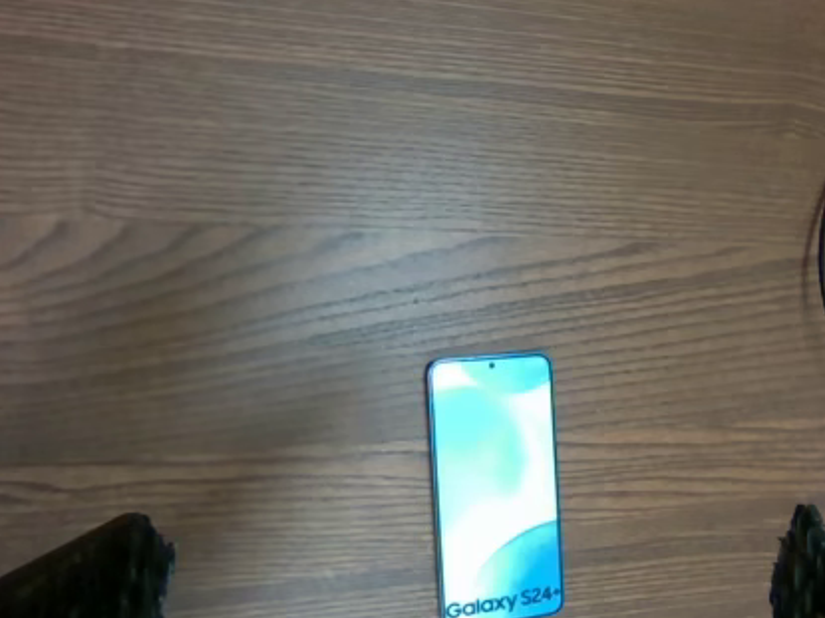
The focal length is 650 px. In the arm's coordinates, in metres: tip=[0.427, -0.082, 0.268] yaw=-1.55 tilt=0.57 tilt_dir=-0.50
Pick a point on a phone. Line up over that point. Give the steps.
Phone: at (492, 428)
Where the gripper would land: (323, 399)
Gap right in the image: about 0.095 m
Gap up in the image: about -0.017 m
Image right, in the arm's axes = (cos(yaw), sin(yaw)) = (cos(-1.55), sin(-1.55)) = (0.021, -1.000)
Image up, in the arm's axes = (-sin(yaw), cos(yaw)) = (1.000, 0.021)
Move = gap right * image right + gap up * image up = 0.095 * (0.021, -1.000) + (-0.017) * (1.000, 0.021) = (-0.015, -0.095) m
Target = tip + move = (0.427, -0.082) + (-0.015, -0.095) = (0.412, -0.177) m
Distance to move = sqrt((-0.015)^2 + (-0.095)^2) = 0.096 m
Lined up before the move (within 0.02 m)? 0.096 >= 0.02, so no
